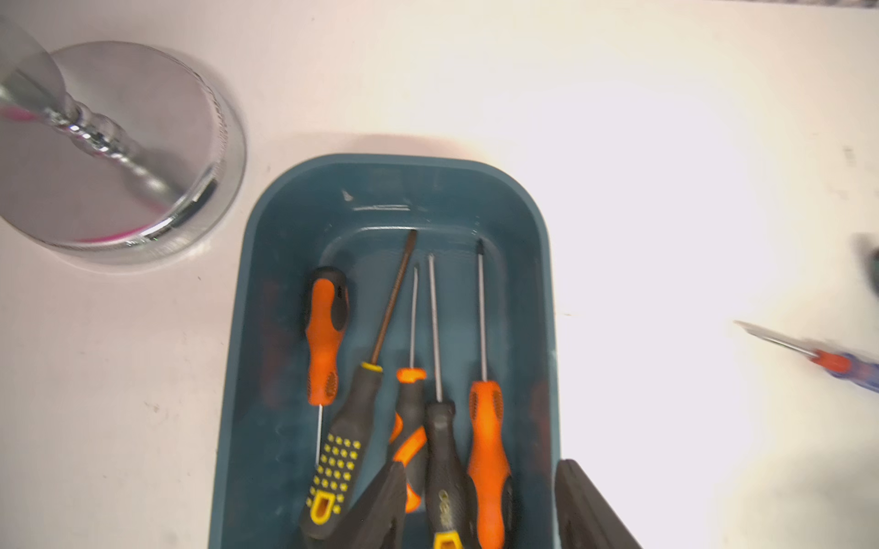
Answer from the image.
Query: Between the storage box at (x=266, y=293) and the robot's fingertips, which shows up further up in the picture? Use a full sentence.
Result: In the picture, the storage box at (x=266, y=293) appears further up.
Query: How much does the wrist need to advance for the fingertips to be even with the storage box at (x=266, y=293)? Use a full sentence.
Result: Moving straight along its axis, the tool tip reaches the level of the storage box at (x=266, y=293) after 0.092 meters.
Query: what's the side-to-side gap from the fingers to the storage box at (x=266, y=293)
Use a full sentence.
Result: Measured sideways from the fingers, the position of the storage box at (x=266, y=293) is 0.111 meters left.
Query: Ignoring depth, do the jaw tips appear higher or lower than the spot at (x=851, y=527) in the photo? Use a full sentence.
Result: In the photo, the jaw tips appear higher than the spot at (x=851, y=527).
